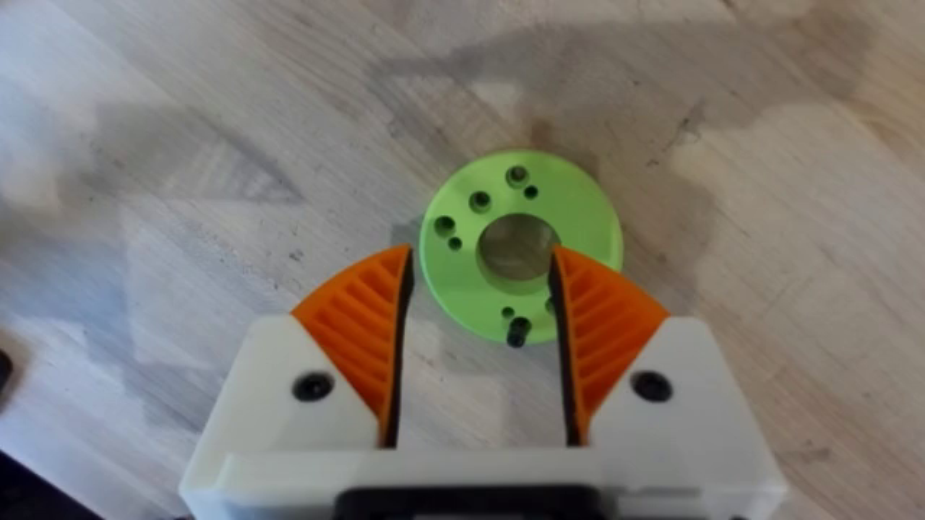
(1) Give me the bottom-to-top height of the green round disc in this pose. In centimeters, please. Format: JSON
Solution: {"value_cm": 2}
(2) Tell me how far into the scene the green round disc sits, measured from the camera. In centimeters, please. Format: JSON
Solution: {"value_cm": 22}
